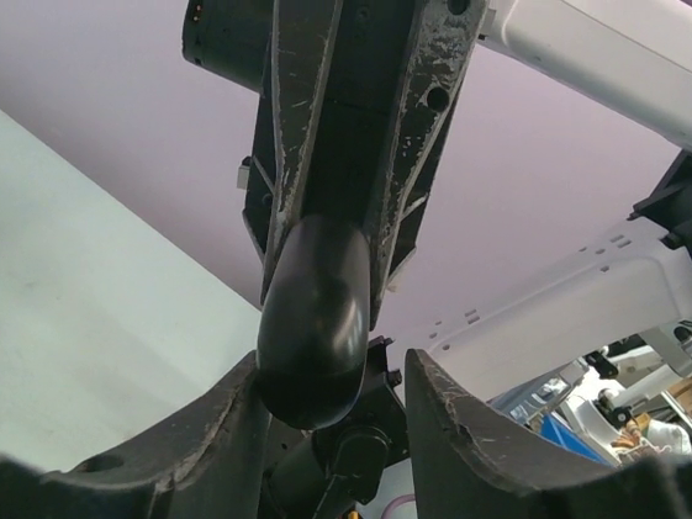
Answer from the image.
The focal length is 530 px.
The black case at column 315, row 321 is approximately 25 millimetres in width.
